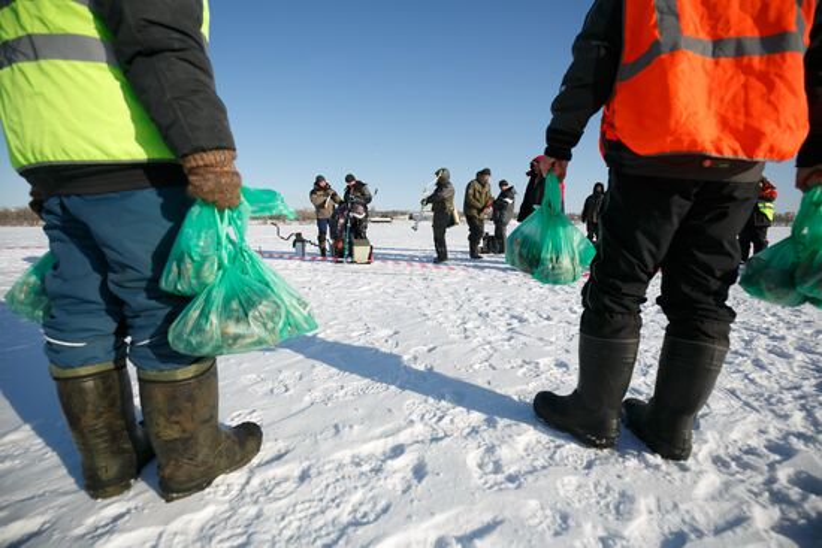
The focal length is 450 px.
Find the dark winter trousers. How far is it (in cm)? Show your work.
Pixel: (112, 278)
Endpoints: (106, 362), (120, 193)
Size in the image = √((120 − 106)² + (362 − 193)²) = 170 px
True size ≈ 49.8 cm
Depth = focal length × true size ÷ size in the image = 450 × 49.8 ÷ 170 = 131.8 cm
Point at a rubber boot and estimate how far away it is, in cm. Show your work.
Pixel: (192, 430)
Endpoints: (169, 372), (211, 481)
Size in the image = √((211 − 169)² + (481 − 372)²) = 117 px
True size ≈ 35.3 cm
Depth = focal length × true size ÷ size in the image = 450 × 35.3 ÷ 117 = 135.8 cm
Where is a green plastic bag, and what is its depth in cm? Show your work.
Pixel: (239, 302)
Endpoints: (220, 354), (247, 211)
Size in the image = √((247 − 220)² + (354 − 211)²) = 146 px
True size ≈ 41.2 cm
Depth = focal length × true size ÷ size in the image = 450 × 41.2 ÷ 146 = 127.0 cm
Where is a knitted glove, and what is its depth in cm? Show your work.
Pixel: (214, 178)
Endpoints: (192, 154), (238, 205)
Size in the image = √((238 − 192)² + (205 − 154)²) = 69 px
True size ≈ 18.9 cm
Depth = focal length × true size ÷ size in the image = 450 × 18.9 ÷ 69 = 123.3 cm
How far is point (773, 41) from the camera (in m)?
1.194
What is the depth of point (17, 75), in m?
1.191
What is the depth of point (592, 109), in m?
1.527
